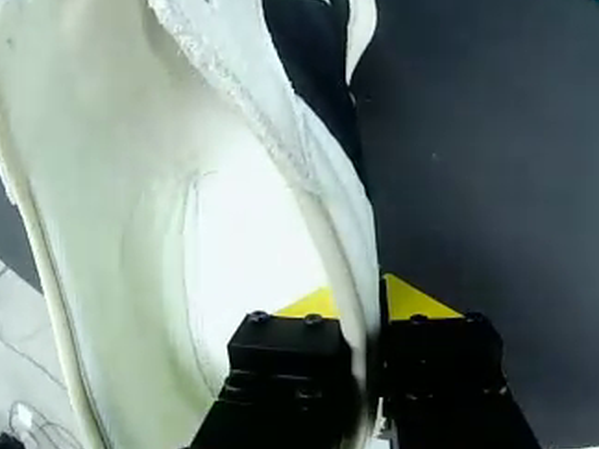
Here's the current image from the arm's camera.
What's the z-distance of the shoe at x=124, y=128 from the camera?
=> 155 millimetres from the camera.
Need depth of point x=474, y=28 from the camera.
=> I'd say 246 millimetres.
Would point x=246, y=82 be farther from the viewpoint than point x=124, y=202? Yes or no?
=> No
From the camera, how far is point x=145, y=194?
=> The camera is 169 millimetres from point x=145, y=194.
